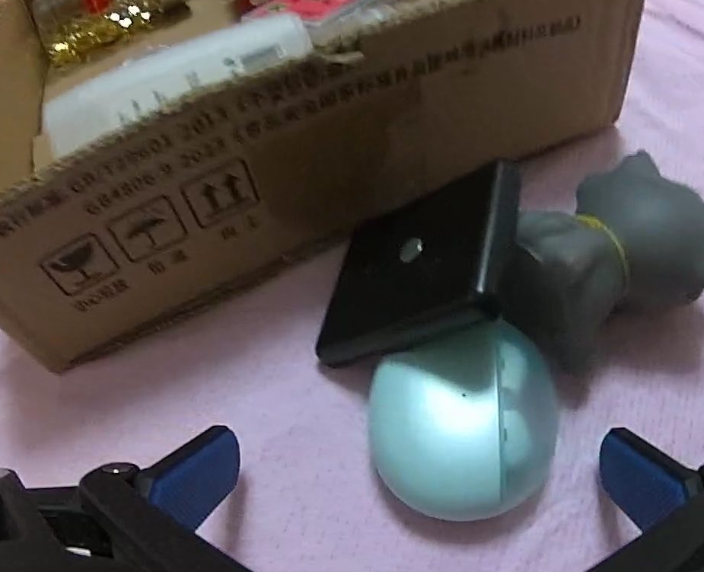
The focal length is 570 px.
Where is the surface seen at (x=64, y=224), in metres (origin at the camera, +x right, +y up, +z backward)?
(-0.079, 0.017, -0.140)

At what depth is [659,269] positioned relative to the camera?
138 millimetres

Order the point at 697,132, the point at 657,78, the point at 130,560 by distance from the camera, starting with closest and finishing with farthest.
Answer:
the point at 130,560 → the point at 697,132 → the point at 657,78

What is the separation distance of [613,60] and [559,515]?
15.7cm

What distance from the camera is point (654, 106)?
0.735ft

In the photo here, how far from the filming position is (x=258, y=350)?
17.9 centimetres

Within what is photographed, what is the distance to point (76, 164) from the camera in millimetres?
130

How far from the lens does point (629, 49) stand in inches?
7.09

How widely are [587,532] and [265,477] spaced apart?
9.1cm

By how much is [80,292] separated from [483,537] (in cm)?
13.6

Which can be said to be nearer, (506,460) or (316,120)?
(506,460)

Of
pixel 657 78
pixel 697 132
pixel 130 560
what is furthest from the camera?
pixel 657 78

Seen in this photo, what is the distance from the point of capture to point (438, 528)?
141 millimetres

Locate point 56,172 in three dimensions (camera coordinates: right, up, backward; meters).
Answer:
(-0.075, 0.028, -0.128)

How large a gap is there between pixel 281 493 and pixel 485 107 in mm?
135

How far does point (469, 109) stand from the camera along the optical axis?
17.3 cm

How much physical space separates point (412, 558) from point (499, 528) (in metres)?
0.03

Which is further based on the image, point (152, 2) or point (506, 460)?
point (152, 2)

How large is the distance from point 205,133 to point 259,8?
153 millimetres

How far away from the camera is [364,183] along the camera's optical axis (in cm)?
18.1

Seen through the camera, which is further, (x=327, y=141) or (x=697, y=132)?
(x=697, y=132)

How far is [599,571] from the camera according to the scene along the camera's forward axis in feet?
0.19

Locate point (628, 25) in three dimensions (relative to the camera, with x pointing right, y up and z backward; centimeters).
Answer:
(9.6, 9.4, -17.0)
